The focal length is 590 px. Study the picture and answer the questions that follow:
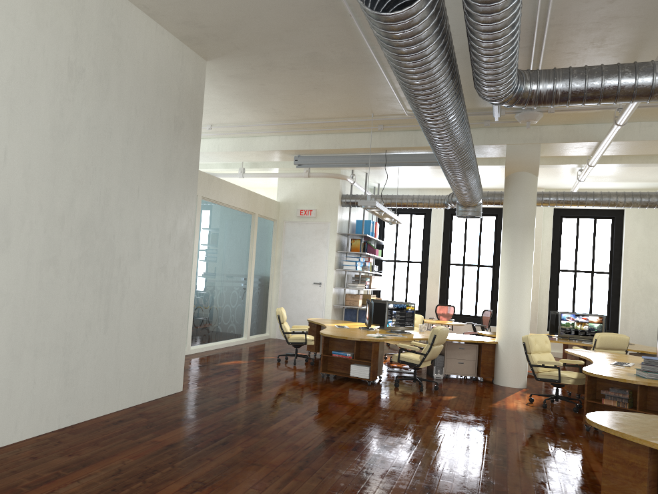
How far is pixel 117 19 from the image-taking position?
19.3ft

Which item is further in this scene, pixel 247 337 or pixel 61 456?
pixel 247 337

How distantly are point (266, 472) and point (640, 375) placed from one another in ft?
16.8

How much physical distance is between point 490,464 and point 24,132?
205 inches

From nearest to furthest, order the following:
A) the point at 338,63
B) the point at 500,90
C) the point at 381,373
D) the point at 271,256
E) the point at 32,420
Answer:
1. the point at 32,420
2. the point at 500,90
3. the point at 338,63
4. the point at 381,373
5. the point at 271,256

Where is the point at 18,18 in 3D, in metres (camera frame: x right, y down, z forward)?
(-2.56, -1.91, 4.55)

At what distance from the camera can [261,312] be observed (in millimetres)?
14667

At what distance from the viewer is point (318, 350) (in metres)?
12.5

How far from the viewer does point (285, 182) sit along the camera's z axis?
15362 mm

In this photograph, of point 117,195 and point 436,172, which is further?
point 436,172

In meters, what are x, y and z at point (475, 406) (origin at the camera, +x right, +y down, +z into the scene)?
(1.98, 2.22, 8.77)

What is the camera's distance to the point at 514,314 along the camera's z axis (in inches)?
432

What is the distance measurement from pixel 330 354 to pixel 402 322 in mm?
1819

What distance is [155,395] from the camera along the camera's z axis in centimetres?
697

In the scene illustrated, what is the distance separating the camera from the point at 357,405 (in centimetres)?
795

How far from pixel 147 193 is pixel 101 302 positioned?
143 centimetres

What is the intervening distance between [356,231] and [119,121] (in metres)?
10.8

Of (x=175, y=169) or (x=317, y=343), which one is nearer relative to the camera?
(x=175, y=169)

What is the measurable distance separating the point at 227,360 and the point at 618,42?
24.4 ft

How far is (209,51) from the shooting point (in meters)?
7.49

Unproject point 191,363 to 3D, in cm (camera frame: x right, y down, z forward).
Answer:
(-234, 200, 991)

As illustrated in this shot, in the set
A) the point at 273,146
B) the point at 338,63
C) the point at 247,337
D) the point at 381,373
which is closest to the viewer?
the point at 338,63

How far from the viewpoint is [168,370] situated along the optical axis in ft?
23.8
